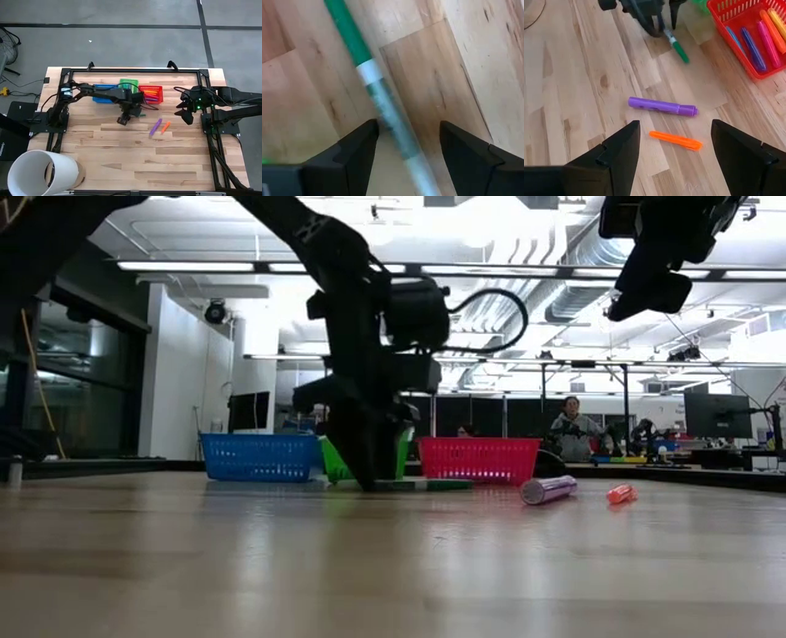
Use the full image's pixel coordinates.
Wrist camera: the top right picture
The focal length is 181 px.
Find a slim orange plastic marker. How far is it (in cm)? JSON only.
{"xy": [675, 141], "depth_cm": 28.3}
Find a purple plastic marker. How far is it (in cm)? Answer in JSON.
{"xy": [662, 107], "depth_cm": 29.9}
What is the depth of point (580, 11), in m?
0.46
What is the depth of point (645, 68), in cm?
34.9
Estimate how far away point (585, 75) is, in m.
0.39
